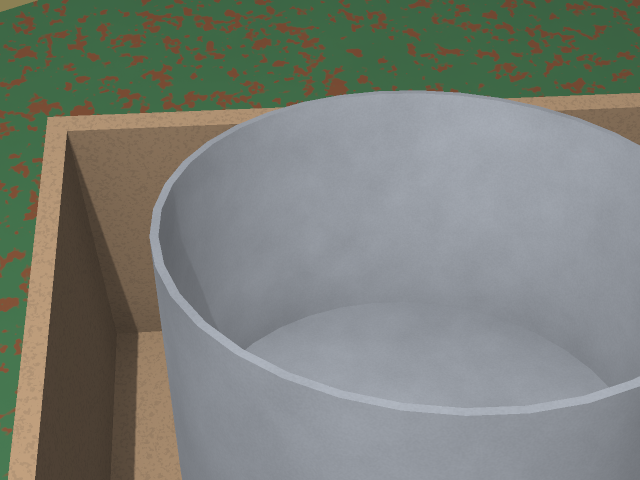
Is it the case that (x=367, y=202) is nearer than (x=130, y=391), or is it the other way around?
(x=367, y=202)

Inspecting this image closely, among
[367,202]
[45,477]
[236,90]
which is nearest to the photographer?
[45,477]

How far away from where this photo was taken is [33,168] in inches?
25.73

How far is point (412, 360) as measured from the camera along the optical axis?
456 millimetres

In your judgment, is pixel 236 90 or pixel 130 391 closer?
pixel 130 391

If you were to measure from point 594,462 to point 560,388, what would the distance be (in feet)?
0.50

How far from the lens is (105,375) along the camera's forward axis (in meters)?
0.52

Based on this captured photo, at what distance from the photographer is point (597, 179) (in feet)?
1.36

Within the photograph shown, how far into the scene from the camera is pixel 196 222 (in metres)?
0.40

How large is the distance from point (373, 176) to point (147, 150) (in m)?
0.10

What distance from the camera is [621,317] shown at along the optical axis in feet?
1.39

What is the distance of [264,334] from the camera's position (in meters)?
0.47

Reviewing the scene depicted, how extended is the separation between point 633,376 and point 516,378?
51 mm

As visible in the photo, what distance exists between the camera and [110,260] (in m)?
0.52

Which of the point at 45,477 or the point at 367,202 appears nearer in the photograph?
the point at 45,477

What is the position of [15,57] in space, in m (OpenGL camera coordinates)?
(-0.218, 0.130, -0.717)

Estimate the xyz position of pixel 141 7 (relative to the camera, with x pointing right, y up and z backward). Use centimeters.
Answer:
(-13.4, 17.5, -75.4)

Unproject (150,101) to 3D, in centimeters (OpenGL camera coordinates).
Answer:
(-11.7, 9.6, -69.4)

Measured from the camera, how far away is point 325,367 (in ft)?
1.48

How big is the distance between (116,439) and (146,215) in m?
0.13

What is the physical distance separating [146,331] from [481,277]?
0.21 meters

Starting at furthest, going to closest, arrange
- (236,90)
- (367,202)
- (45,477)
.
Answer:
(236,90) → (367,202) → (45,477)

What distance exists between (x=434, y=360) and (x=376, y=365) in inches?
1.06
